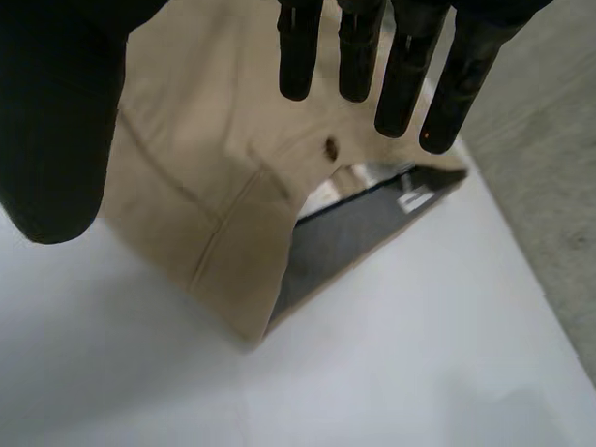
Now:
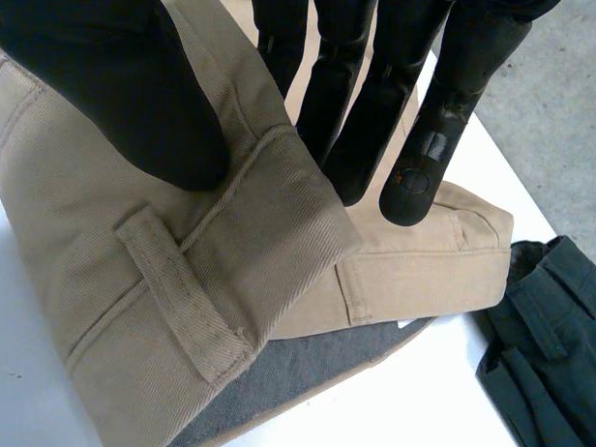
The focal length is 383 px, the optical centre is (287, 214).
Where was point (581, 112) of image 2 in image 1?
out of view
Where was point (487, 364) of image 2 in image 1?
out of view
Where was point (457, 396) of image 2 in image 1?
out of view
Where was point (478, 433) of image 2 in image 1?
out of view
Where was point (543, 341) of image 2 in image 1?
out of view
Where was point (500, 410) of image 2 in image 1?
out of view
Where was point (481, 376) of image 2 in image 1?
out of view
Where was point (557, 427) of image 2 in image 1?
out of view
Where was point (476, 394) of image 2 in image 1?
out of view
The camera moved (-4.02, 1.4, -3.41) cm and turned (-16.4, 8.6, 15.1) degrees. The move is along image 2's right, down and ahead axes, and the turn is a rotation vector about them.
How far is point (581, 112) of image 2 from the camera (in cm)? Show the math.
Same point in image 1: out of view, so can't triangulate
Estimated depth ≈ 54.8 cm
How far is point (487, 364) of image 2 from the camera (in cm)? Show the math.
Same point in image 1: out of view, so can't triangulate
Estimated depth ≈ 28.3 cm
